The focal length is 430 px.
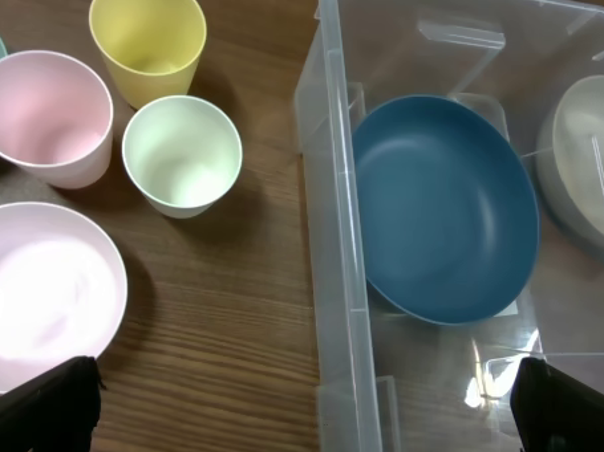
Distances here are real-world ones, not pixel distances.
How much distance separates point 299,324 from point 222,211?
0.378 feet

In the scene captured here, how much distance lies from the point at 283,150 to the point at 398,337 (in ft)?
0.652

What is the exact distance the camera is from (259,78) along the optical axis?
0.402 m

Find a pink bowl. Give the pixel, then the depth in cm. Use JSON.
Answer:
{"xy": [17, 292], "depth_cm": 30.8}

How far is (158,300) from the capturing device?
336mm

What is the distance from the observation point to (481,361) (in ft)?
1.329

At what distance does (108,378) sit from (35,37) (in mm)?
278

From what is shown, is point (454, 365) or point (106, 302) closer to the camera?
point (106, 302)

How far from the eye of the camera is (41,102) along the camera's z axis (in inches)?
12.06

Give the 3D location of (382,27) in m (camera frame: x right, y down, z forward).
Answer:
(0.069, -0.169, 0.364)

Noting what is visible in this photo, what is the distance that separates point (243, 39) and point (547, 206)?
0.338m

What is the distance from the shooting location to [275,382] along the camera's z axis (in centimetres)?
34.8

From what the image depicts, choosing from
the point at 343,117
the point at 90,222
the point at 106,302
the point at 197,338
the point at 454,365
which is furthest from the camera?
the point at 454,365

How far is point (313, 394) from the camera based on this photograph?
0.355 m

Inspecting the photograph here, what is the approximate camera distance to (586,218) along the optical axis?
380 millimetres

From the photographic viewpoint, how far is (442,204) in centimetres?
40.5

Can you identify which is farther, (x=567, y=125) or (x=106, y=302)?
(x=567, y=125)

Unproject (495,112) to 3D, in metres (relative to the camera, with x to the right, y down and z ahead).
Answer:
(0.207, -0.122, 0.454)
